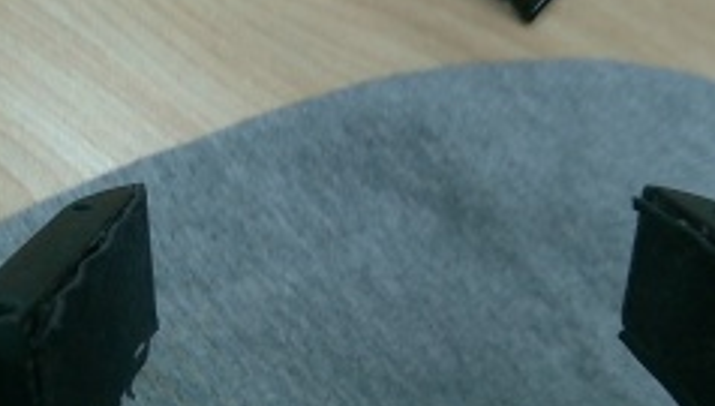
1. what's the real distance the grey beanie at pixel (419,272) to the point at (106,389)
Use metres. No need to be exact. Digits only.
0.07
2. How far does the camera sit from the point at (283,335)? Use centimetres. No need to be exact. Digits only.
13
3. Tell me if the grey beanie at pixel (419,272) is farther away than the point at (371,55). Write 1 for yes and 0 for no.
0
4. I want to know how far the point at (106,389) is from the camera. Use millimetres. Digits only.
79
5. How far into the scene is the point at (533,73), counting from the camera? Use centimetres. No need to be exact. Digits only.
16
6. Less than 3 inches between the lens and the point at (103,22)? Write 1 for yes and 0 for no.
0
